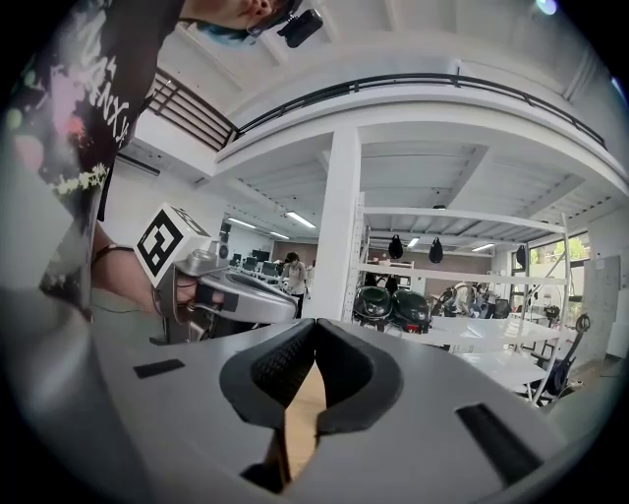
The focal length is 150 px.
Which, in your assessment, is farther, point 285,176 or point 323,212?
point 285,176

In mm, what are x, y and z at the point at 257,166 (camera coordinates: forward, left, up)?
(1907, 837, 1210)

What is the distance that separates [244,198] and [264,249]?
280.3 centimetres

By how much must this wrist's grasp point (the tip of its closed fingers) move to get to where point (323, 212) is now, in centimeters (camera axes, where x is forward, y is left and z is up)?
(97.5, -6.5, 33.8)

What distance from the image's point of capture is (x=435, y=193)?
6.671 ft

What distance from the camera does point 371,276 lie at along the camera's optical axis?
1480 mm

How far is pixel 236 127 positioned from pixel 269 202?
194.1 centimetres

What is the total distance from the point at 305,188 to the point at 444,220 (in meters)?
2.516

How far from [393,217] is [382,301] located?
645 mm

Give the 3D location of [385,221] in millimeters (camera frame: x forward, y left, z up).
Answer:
(1222, -611, 251)

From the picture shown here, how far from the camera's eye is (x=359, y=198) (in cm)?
107.8

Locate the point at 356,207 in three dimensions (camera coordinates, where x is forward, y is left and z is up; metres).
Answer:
(1.069, -0.301, 0.324)

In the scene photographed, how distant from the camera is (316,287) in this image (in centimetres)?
101.4

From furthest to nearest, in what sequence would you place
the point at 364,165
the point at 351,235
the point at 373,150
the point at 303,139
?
the point at 364,165
the point at 373,150
the point at 303,139
the point at 351,235

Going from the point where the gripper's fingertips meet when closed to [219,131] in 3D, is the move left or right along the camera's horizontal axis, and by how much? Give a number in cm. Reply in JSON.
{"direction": "left", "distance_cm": 191.4}

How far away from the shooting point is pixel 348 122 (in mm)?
1107

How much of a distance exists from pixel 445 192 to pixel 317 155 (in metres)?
2.160

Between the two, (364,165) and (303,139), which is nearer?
(303,139)

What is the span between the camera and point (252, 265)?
18.089 feet

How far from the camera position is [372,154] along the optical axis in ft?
5.369

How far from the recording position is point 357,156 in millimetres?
1135

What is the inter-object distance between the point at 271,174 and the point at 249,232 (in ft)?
12.028

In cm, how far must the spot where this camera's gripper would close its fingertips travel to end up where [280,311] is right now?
4.6

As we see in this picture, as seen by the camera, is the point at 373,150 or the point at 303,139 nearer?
the point at 303,139

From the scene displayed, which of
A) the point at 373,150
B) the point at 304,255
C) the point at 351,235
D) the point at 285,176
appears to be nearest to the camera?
the point at 351,235

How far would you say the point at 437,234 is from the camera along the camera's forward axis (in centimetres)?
124.0

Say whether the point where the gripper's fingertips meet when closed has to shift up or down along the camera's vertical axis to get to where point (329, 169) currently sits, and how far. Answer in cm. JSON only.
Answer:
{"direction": "up", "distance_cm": 70.7}
